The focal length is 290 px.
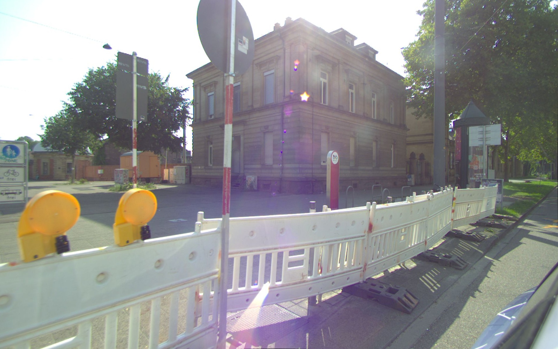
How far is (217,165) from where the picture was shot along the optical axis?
23142 mm

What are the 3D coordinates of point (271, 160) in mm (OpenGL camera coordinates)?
(-255, 664, -19114)

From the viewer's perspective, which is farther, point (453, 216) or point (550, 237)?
point (550, 237)

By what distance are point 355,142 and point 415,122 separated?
17066 millimetres

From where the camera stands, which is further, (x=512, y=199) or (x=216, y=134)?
(x=216, y=134)

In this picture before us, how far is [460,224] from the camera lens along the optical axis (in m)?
7.11

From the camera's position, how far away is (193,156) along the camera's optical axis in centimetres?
2583

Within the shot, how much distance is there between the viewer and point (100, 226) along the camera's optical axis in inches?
276

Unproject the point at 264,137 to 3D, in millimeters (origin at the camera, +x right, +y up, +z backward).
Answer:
(-727, 2185, -19437)

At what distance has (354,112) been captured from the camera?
20776 millimetres

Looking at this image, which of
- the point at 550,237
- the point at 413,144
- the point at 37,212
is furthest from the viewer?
the point at 413,144

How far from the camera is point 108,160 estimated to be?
57.7 m

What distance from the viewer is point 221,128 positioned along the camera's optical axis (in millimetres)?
22685

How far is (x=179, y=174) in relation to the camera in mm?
27203

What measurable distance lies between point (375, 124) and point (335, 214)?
16207mm

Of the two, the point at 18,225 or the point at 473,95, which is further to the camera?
the point at 473,95

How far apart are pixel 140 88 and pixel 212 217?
4915 mm

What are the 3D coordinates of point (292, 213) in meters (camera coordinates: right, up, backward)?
(0.58, -1.33, -9.48)

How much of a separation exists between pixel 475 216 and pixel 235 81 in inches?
324

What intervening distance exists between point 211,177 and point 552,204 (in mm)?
21475

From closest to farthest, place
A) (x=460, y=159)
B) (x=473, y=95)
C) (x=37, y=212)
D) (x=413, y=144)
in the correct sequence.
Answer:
(x=37, y=212)
(x=460, y=159)
(x=473, y=95)
(x=413, y=144)

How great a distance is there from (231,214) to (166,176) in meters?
22.1

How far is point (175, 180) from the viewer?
27799 millimetres
